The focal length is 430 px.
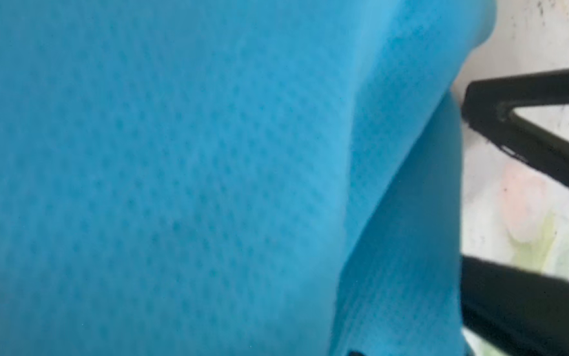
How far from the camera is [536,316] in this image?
8.9 cm

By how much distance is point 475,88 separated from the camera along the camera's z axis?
0.167m

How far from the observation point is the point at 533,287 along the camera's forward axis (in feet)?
0.309

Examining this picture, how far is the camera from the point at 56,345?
5.8cm

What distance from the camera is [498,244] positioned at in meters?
0.208

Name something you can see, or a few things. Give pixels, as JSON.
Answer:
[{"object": "cloth", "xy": [66, 136]}]
